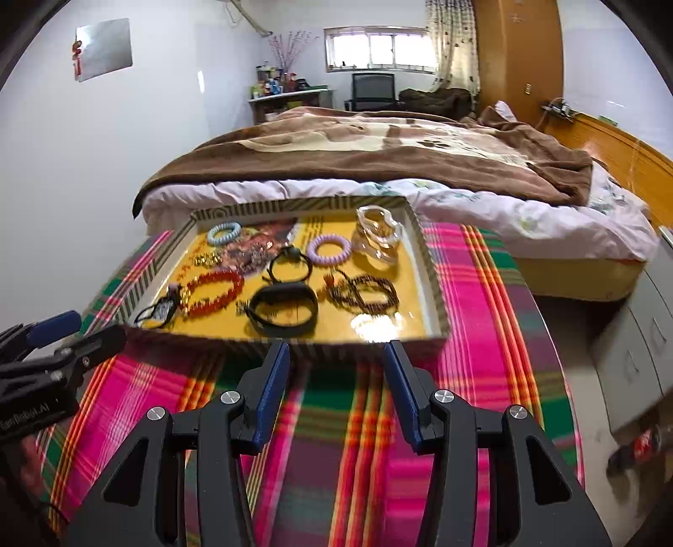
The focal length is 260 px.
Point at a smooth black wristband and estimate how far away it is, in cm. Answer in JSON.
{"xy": [298, 291], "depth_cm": 24.0}
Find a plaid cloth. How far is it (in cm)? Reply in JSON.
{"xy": [337, 477], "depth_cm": 13.4}
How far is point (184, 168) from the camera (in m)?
0.68
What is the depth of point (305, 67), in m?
2.01
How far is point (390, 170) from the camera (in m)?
0.62
